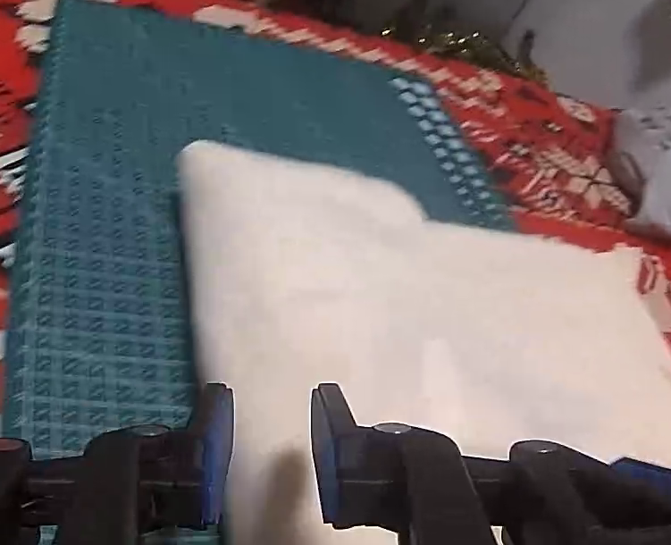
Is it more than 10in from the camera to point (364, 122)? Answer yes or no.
yes
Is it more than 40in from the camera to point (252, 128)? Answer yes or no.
no
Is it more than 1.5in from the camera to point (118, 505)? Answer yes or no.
yes
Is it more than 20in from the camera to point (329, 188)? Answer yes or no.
no
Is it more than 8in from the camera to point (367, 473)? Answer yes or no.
no
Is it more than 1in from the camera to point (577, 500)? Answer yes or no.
yes
